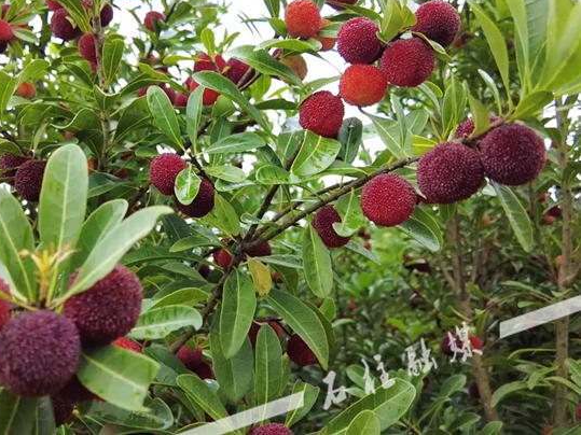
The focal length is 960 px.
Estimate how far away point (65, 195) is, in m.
0.34
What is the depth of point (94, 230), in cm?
35.0
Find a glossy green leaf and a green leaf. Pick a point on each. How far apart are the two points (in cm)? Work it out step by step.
Glossy green leaf: pixel (9, 235), depth ~ 34.2 cm
Green leaf: pixel (63, 198), depth ~ 34.3 cm
Offset in the image plane ~ 2.3 cm
Depth offset = 34.3 - 34.2 = 0.1 cm
Distance = sqrt(offset in the image plane**2 + depth offset**2) = sqrt(2.3**2 + 0.1**2) = 2.3 cm
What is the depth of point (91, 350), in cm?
32.3
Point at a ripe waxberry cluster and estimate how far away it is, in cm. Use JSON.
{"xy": [39, 332], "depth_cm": 30.3}
